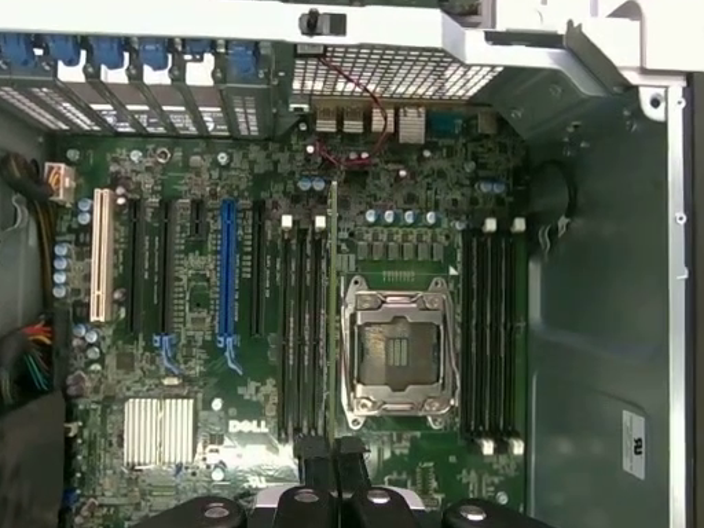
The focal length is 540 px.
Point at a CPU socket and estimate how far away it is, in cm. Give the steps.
Pixel: (398, 351)
Edges: (400, 290), (400, 415)
Span in the image = 415 - 290 = 125 px
Actual span ≈ 8.4 cm
Depth = focal length × actual span / span in the image = 540 × 8.4 / 125 = 36.3 cm
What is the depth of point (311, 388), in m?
0.364
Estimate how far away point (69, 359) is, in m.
0.353
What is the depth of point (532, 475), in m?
0.364
